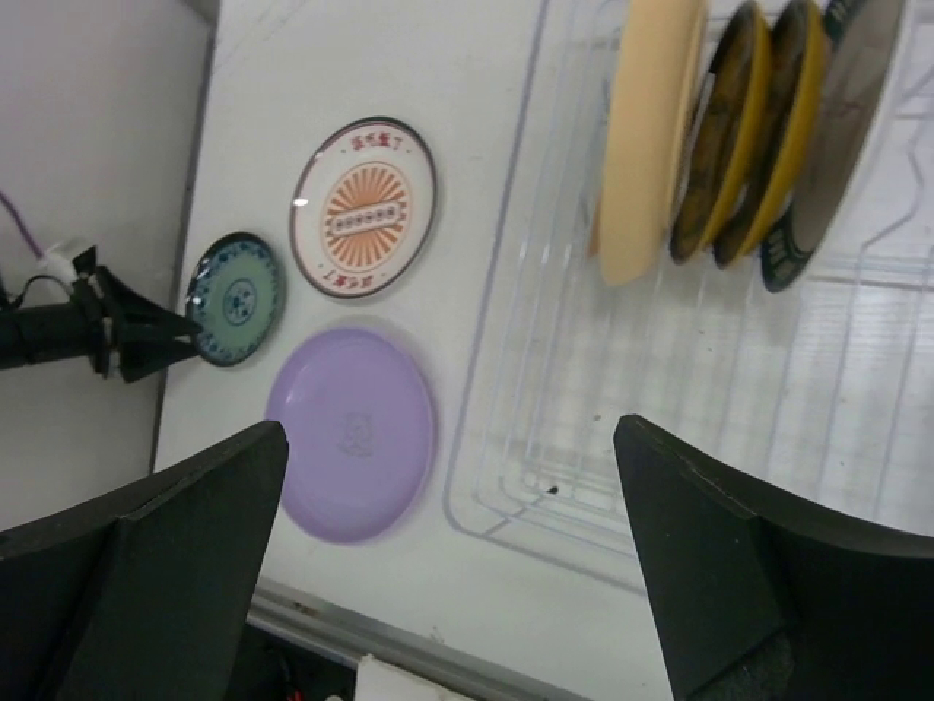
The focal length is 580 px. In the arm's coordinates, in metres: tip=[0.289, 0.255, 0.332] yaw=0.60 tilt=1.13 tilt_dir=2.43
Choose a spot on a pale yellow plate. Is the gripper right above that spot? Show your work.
Pale yellow plate: pixel (650, 132)
Where the gripper would land: (671, 448)
Offset right in the image ≈ 0.038 m (as if seen from straight overhead; perspective puts the point's pixel left of the landing spot)
Offset up in the image ≈ 0.129 m
Image right, in the arm's axes = (cos(yaw), sin(yaw)) = (cos(0.60), sin(0.60)) = (0.825, 0.565)
Image up, in the arm's axes = (-sin(yaw), cos(yaw)) = (-0.565, 0.825)
Move = offset right × image right + offset up × image up = 0.038 × (0.825, 0.565) + 0.129 × (-0.565, 0.825) = (-0.042, 0.128) m
Goal = tip + move = (0.289, 0.255) + (-0.042, 0.128) = (0.247, 0.383) m
Length of the move = √((-0.042)² + 0.128²) = 0.135 m
Lined up (within 0.02 m)? 0.135 ≥ 0.02, so no
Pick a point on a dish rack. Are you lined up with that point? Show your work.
Dish rack: pixel (686, 422)
Where the gripper would land: (671, 448)
Offset right in the image ≈ 0.012 m
Offset up in the image ≈ 0.019 m
Image right, in the arm's axes = (cos(yaw), sin(yaw)) = (cos(0.60), sin(0.60)) = (0.825, 0.565)
Image up, in the arm's axes = (-sin(yaw), cos(yaw)) = (-0.565, 0.825)
Move = offset right × image right + offset up × image up = 0.012 × (0.825, 0.565) + 0.019 × (-0.565, 0.825) = (-0.001, 0.022) m
Goal = tip + move = (0.289, 0.255) + (-0.001, 0.022) = (0.288, 0.277) m
Length of the move = √((-0.001)² + 0.022²) = 0.022 m
Lined up (within 0.02 m)? 0.022 ≥ 0.02, so no
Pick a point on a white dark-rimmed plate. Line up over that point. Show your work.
White dark-rimmed plate: pixel (861, 73)
Where the gripper would land: (671, 448)
Offset right in the image ≈ 0.118 m
Offset up in the image ≈ 0.148 m
Image right, in the arm's axes = (cos(yaw), sin(yaw)) = (cos(0.60), sin(0.60)) = (0.825, 0.565)
Image up, in the arm's axes = (-sin(yaw), cos(yaw)) = (-0.565, 0.825)
Move = offset right × image right + offset up × image up = 0.118 × (0.825, 0.565) + 0.148 × (-0.565, 0.825) = (0.014, 0.189) m
Goal = tip + move = (0.289, 0.255) + (0.014, 0.189) = (0.303, 0.444) m
Length of the move = √(0.014² + 0.189²) = 0.190 m
Lined up before the move (within 0.02 m)? 0.190 ≥ 0.02, so no
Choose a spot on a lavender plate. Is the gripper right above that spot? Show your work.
Lavender plate: pixel (350, 433)
Where the gripper would land: (671, 448)
Offset right in the image ≈ -0.287 m
Offset up in the image ≈ 0.022 m
Image right, in the arm's axes = (cos(yaw), sin(yaw)) = (cos(0.60), sin(0.60)) = (0.825, 0.565)
Image up, in the arm's axes = (-sin(yaw), cos(yaw)) = (-0.565, 0.825)
Move = offset right × image right + offset up × image up = -0.287 × (0.825, 0.565) + 0.022 × (-0.565, 0.825) = (-0.249, -0.144) m
Goal = tip + move = (0.289, 0.255) + (-0.249, -0.144) = (0.040, 0.111) m
Length of the move = √((-0.249)² + (-0.144)²) = 0.288 m
Lined up (within 0.02 m)? 0.288 ≥ 0.02, so no
